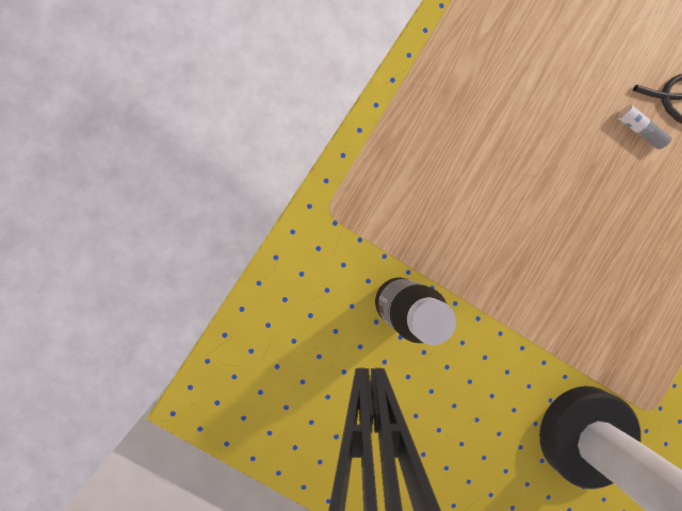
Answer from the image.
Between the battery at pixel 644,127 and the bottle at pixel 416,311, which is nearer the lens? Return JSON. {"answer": "bottle"}
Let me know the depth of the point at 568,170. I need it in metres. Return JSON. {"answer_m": 0.375}
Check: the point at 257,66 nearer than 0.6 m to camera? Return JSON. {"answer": false}
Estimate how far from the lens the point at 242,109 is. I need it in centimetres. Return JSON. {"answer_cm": 101.6}
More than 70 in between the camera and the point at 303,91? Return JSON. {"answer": false}
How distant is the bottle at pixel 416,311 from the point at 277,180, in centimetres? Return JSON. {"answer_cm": 82.6}
